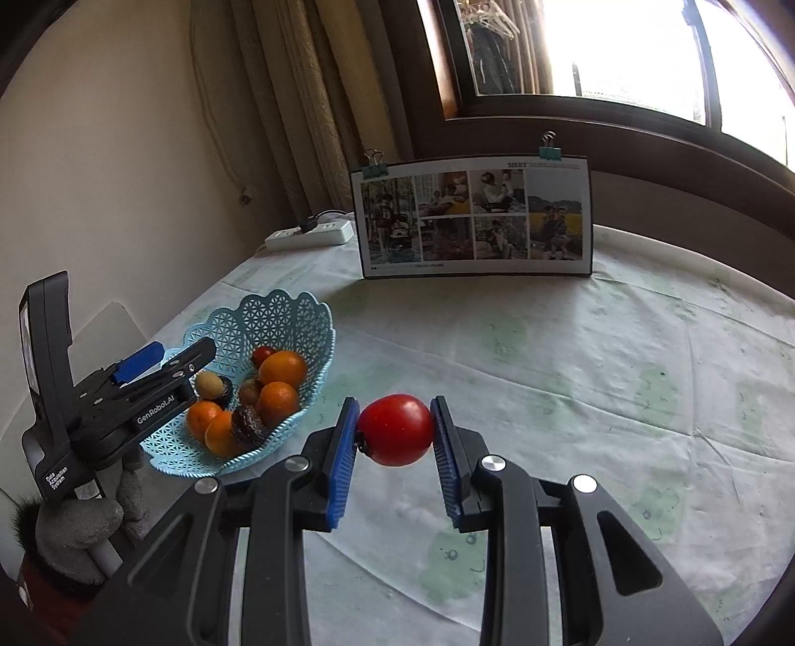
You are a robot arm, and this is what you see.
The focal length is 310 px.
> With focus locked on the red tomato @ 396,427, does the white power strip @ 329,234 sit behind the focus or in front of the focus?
behind the focus
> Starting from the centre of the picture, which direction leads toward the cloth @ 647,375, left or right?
right
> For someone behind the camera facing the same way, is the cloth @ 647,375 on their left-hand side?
no
